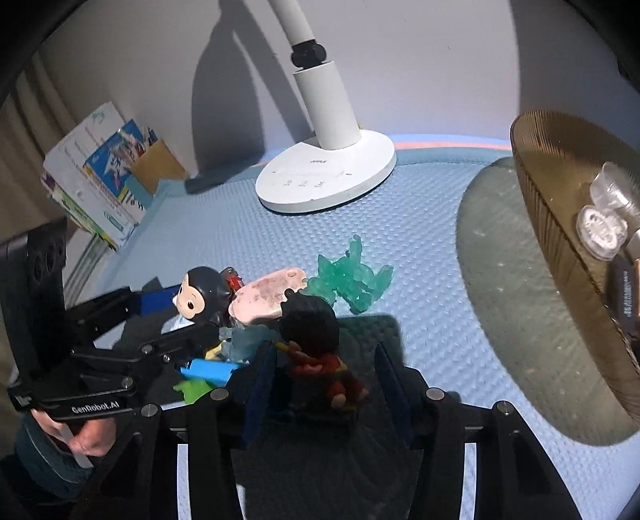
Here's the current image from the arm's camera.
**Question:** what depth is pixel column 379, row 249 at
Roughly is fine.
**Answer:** 7 inches

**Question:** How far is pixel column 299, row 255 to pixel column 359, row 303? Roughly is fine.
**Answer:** 3 inches

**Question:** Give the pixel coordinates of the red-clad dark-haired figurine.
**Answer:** column 316, row 344

